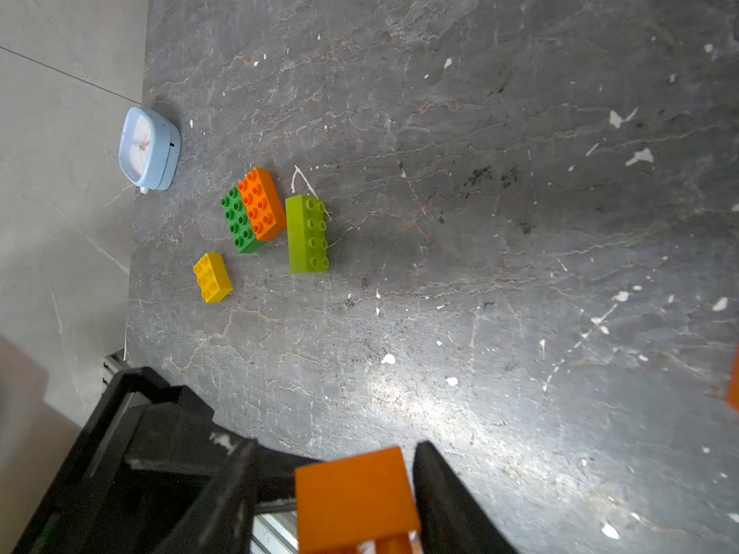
I'd like the distance from the camera to the orange brick located at (356,494). A rough figure will do.
approximately 8 cm
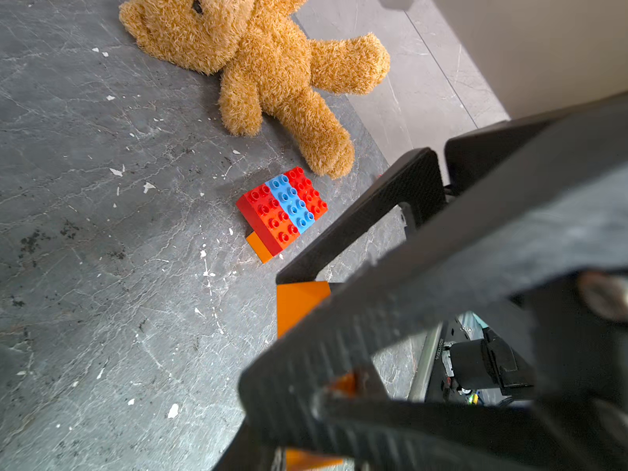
I'd like the distance from the camera to the part-built block located at (282,208). A rough figure will do.
approximately 28 cm
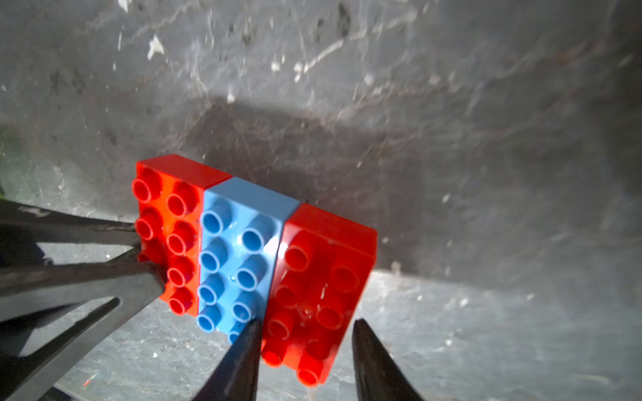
I'd like the distance from the camera to point (557,86). A rough figure will do.
approximately 7 cm
